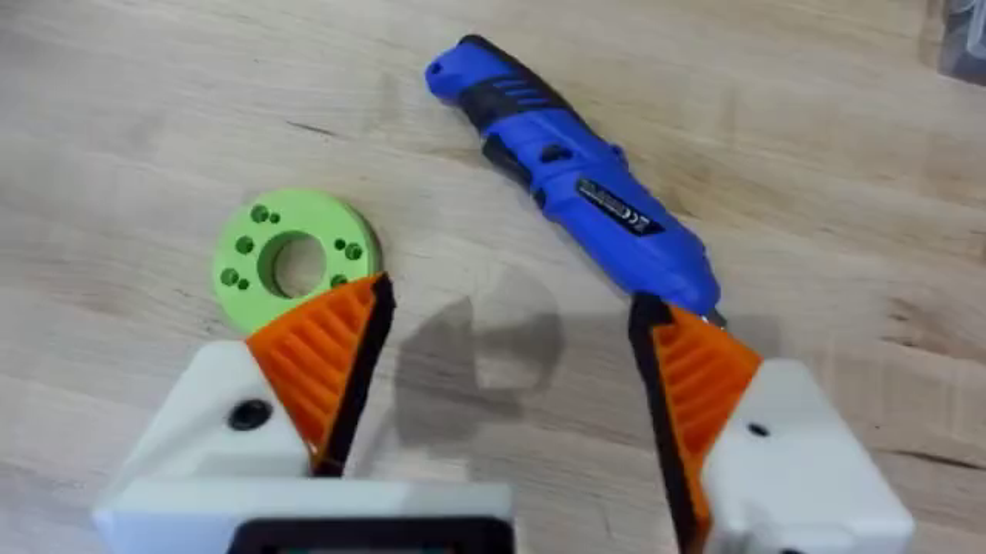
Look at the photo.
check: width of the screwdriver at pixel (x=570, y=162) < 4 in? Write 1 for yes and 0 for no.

1

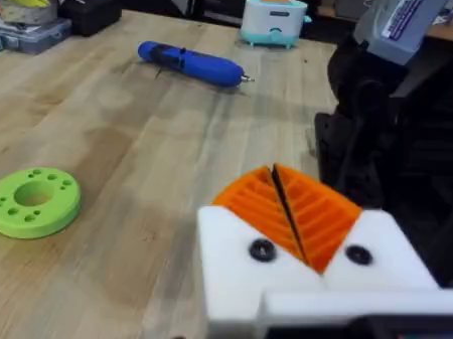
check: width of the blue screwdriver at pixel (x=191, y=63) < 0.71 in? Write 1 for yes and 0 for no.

0

